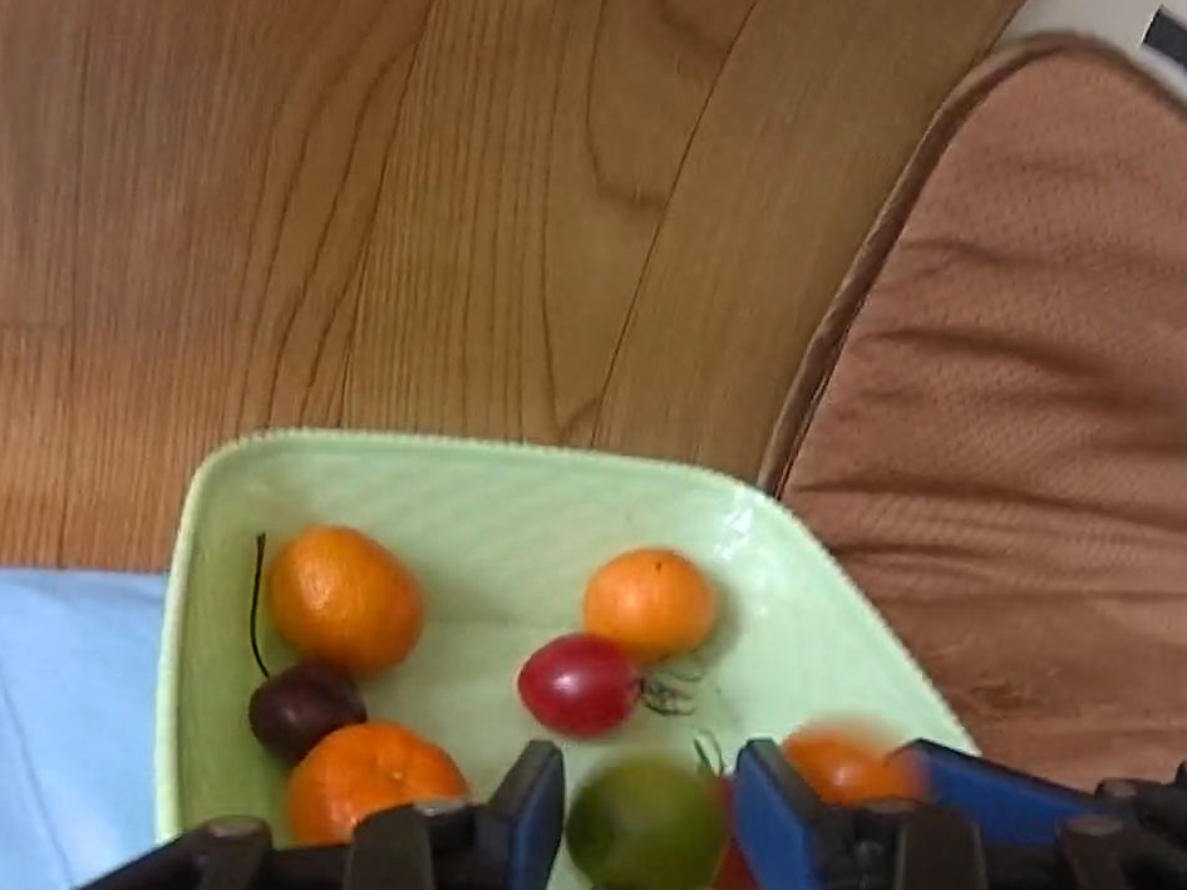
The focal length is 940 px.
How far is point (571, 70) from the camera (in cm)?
23.7
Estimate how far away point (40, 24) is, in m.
0.169
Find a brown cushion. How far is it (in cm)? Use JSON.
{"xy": [1082, 462], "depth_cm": 40.4}
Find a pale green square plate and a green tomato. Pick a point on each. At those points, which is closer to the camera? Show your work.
Pale green square plate: pixel (505, 487), depth ~ 26.2 cm
Green tomato: pixel (645, 832), depth ~ 14.2 cm
Depths: 14.2 < 26.2
Closer to the camera: green tomato
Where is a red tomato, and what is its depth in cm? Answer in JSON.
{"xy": [576, 682], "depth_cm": 23.1}
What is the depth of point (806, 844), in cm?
11.9
